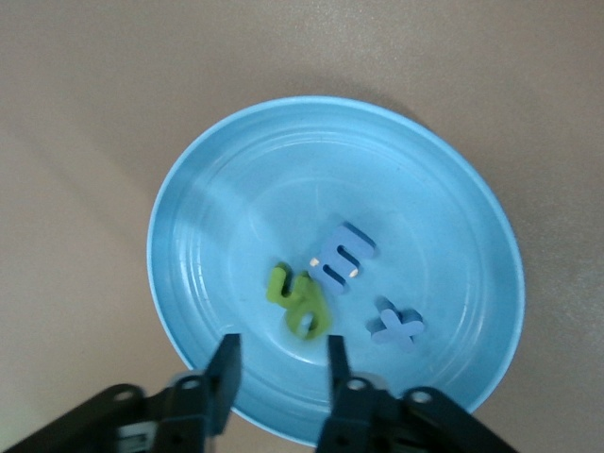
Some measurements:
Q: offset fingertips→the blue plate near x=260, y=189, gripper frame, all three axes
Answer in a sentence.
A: The fingertips need to go 1.4 centimetres left, 8.1 centimetres up and 4.4 centimetres forward.
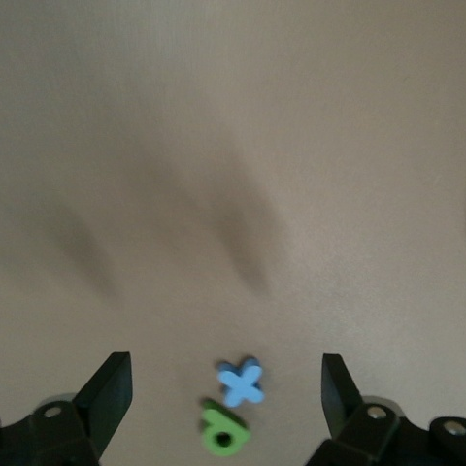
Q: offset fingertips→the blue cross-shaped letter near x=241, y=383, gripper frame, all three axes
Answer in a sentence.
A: The fingertips need to go 0.5 centimetres right, 2.5 centimetres down and 4.7 centimetres forward.
